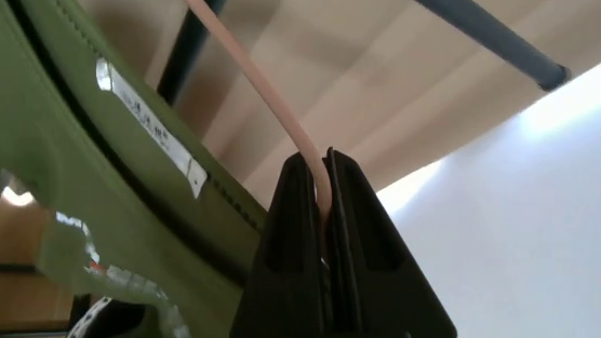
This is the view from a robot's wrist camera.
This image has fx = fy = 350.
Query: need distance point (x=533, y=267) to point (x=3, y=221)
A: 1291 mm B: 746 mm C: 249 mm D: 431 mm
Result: A
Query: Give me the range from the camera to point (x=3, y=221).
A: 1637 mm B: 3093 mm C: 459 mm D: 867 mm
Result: D
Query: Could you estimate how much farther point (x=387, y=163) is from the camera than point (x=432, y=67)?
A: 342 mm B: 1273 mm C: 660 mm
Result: A
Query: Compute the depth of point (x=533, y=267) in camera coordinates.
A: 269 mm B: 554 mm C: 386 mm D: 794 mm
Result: D
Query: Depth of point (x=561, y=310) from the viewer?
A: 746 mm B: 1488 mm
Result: A
